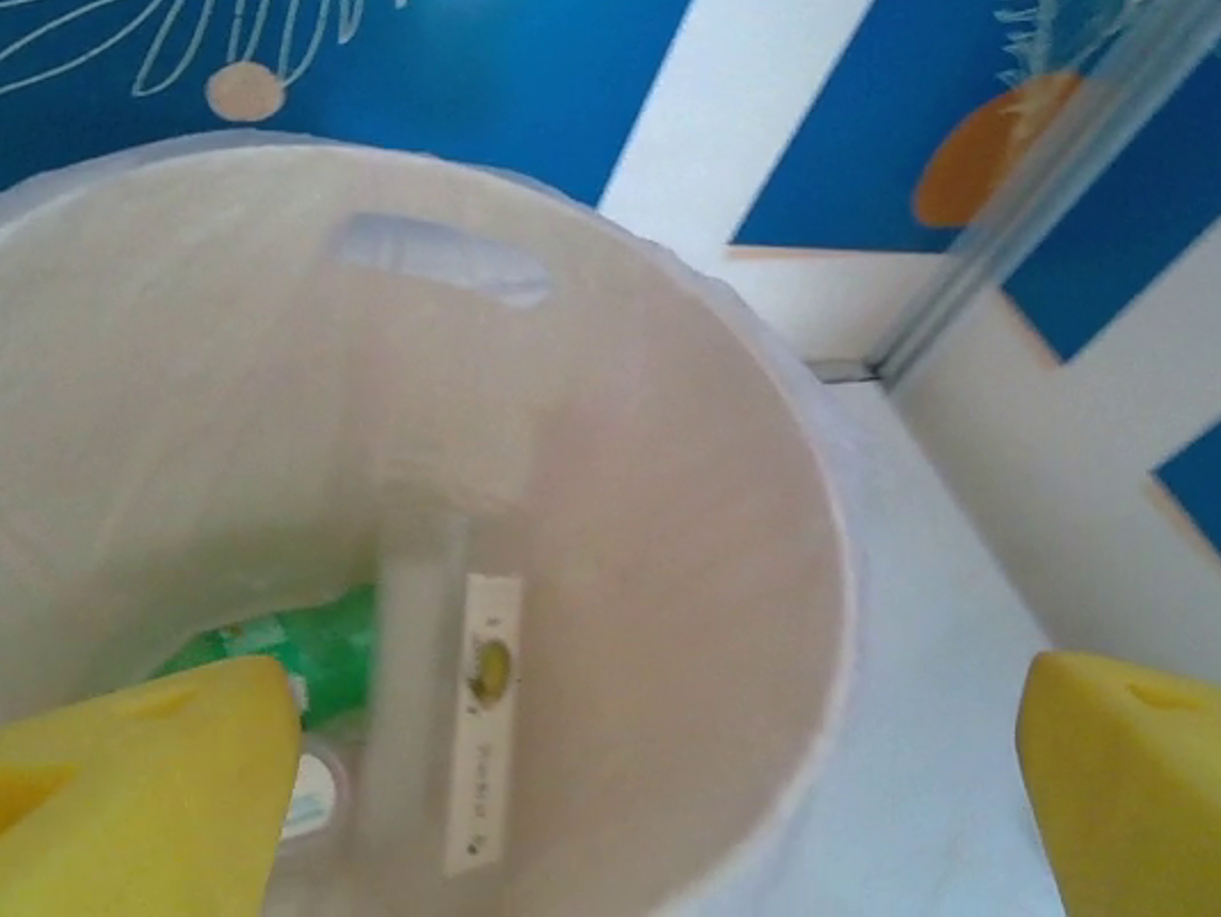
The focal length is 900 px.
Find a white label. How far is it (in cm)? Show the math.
Position in the image: (495, 597)
Edge pixels: (473, 867), (498, 578)
Apparent span = sqrt((498 - 473)^2 + (867 - 578)^2) = 290 px
Actual span: about 12.1 cm
Depth = focal length * actual span / apparent span = 900 * 12.1 / 290 = 37.6 cm
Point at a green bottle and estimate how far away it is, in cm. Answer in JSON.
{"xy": [323, 643], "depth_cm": 43.9}
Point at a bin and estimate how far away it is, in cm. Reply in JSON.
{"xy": [206, 351], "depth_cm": 34.2}
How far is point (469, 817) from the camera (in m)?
0.38
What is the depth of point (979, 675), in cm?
67.2
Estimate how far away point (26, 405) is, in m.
0.26
